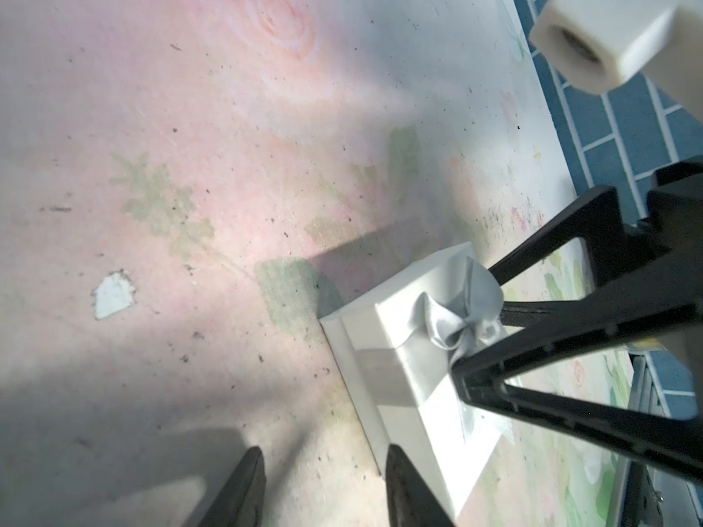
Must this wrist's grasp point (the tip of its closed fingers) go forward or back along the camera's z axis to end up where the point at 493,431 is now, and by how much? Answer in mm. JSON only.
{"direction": "forward", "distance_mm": 35}

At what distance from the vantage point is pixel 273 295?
107mm

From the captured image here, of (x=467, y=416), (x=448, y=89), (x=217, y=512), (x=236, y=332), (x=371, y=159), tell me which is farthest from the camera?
(x=448, y=89)

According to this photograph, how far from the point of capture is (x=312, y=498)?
0.324ft

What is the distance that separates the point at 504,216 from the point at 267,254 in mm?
226

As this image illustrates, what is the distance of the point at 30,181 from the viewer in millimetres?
70

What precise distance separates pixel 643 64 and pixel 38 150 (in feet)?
0.52

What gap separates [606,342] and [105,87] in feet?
0.53

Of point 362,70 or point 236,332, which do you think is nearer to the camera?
point 236,332

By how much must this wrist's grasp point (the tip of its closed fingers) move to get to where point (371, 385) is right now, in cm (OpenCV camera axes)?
(1.6, -1.3, 1.8)

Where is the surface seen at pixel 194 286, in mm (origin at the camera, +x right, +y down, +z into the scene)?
(-50, 7, 90)

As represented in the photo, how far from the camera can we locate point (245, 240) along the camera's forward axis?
0.345 feet

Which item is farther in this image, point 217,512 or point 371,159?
point 371,159

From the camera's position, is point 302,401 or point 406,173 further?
point 406,173

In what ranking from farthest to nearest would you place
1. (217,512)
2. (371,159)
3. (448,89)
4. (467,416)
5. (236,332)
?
(448,89)
(371,159)
(467,416)
(236,332)
(217,512)

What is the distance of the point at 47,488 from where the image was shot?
2.31 inches

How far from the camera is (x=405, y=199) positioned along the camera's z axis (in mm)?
176

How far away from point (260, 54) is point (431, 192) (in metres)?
0.12

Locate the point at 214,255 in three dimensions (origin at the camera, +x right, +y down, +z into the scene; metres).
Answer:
(-0.047, -0.002, 0.096)

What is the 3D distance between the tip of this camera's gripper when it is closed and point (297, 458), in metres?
0.01

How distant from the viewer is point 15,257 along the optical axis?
65mm

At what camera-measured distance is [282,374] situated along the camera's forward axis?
10.2 centimetres

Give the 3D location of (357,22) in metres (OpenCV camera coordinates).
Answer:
(0.002, -0.131, 0.183)

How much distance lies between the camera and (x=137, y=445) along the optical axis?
0.07 m

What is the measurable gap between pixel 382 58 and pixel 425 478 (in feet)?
0.69

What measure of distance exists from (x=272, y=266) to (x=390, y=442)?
0.08m

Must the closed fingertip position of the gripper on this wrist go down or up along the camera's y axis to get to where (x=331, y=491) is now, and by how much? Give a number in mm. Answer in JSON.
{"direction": "down", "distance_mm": 22}
